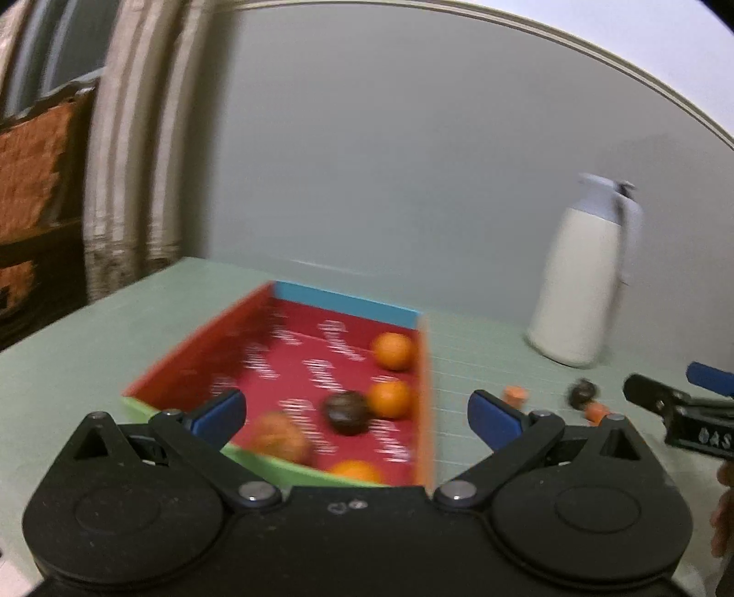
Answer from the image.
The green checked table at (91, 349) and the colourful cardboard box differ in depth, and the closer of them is the colourful cardboard box.
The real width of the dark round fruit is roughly 33 mm.
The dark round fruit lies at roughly 239 mm from the camera.
